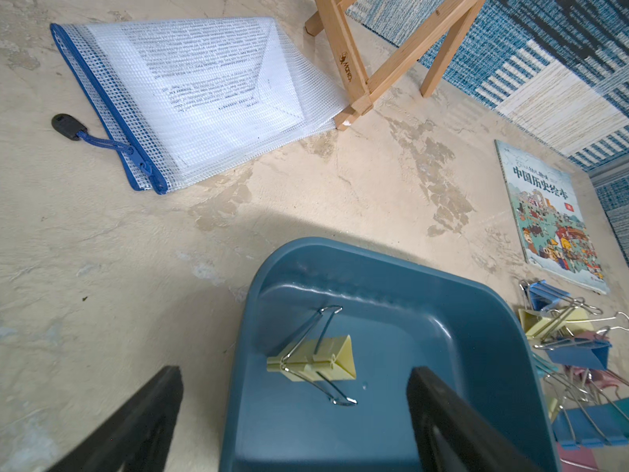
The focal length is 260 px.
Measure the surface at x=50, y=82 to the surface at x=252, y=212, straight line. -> 18.2 centimeters
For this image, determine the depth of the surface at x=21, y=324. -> 14.0 centimeters
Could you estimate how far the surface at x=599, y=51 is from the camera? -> 48.9 centimeters
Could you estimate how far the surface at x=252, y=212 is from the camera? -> 23.0 centimeters
